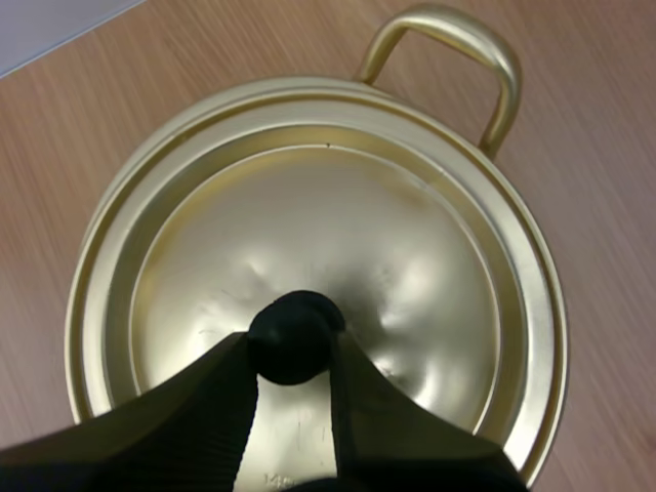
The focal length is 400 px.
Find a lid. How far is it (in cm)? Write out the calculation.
Pixel: (294, 183)
Edges: (108, 191), (548, 254)
Span in the image = sqrt((548 - 108)**2 + (254 - 191)**2) = 444 px
Physical span ~ 15.2 cm
Depth = focal length * physical span / span in the image = 400 * 15.2 / 444 = 13.7 cm
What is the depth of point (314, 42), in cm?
21.3
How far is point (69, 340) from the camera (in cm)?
14.1
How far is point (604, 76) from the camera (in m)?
0.198
